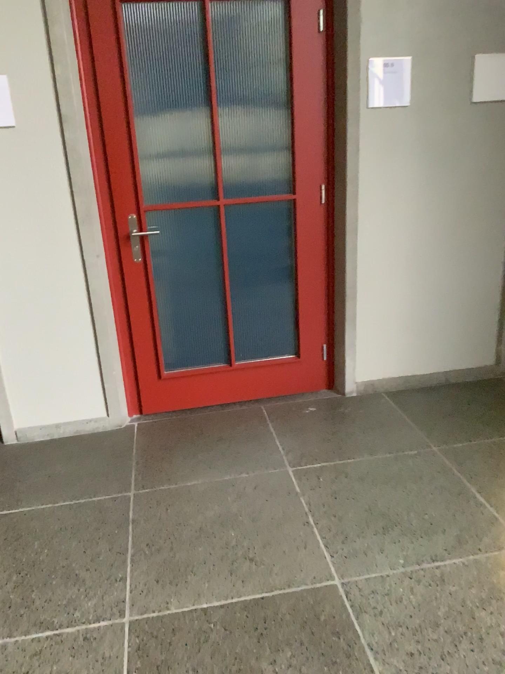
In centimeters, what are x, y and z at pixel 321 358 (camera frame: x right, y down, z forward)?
(39, 16, 314)

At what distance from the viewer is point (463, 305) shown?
3137 mm

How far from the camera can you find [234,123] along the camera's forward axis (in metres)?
2.70

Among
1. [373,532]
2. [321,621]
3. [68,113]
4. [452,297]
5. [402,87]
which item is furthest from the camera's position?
[452,297]

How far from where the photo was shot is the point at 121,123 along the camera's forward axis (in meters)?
2.60

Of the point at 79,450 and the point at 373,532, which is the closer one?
the point at 373,532

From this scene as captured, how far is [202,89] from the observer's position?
2.66 meters

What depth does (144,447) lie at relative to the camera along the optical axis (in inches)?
107

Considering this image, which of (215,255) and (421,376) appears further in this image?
(421,376)

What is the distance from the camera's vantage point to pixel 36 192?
2.54 m

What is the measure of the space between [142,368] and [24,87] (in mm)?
1422

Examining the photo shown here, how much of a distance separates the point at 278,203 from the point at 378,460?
1.34 meters

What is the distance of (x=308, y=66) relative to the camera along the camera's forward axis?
2.64 meters

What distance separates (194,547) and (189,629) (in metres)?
0.35

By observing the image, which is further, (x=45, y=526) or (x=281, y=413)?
(x=281, y=413)

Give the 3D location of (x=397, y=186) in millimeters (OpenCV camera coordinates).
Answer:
(743, -727, 2857)

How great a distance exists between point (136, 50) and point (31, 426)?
2.23 m

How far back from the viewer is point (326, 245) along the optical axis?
2928 mm

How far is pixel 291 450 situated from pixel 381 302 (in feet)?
3.18

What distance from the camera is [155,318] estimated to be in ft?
9.43

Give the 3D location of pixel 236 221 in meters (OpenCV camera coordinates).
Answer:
(-0.07, -0.55, 2.82)

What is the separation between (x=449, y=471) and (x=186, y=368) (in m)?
1.41

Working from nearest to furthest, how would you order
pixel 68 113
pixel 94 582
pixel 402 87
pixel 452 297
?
pixel 94 582, pixel 68 113, pixel 402 87, pixel 452 297
